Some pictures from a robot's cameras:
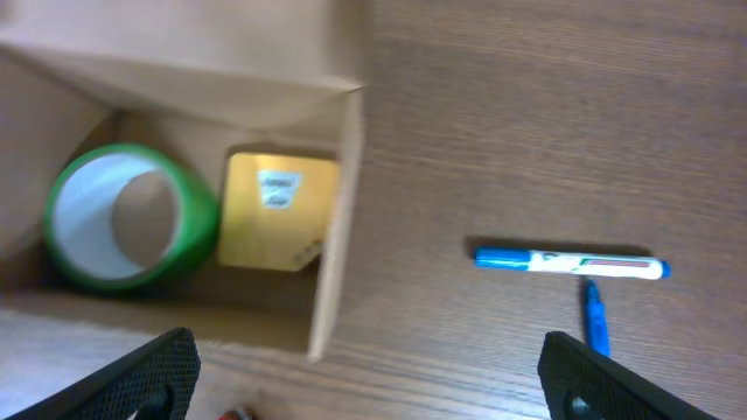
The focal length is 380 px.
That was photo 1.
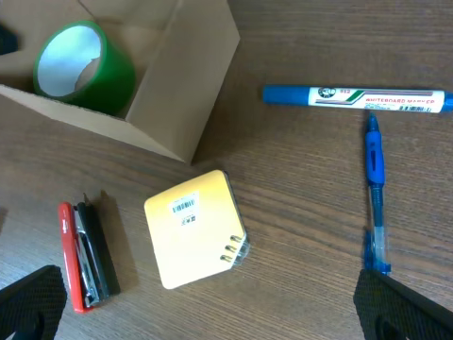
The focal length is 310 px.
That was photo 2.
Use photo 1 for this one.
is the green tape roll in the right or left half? left
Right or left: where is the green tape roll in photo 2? left
